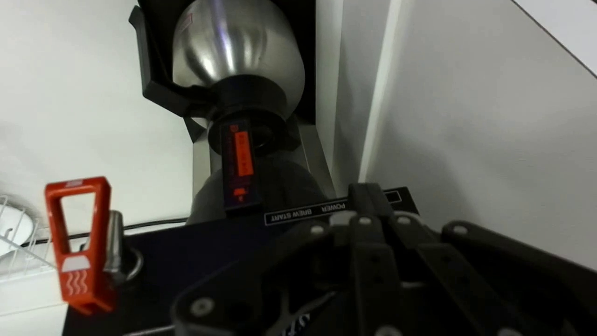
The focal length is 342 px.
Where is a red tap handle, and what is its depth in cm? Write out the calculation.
Position in the image: (89, 251)
Endpoints: (75, 179), (93, 313)
Size in the image = √((93 - 75)² + (313 - 179)²) = 135 px
True size ≈ 6.6 cm
Distance from the camera = focal length × true size / size in the image = 342 × 6.6 / 135 = 16.7 cm
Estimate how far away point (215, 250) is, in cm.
20.6
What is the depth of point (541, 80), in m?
0.191
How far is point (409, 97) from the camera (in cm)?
35.2
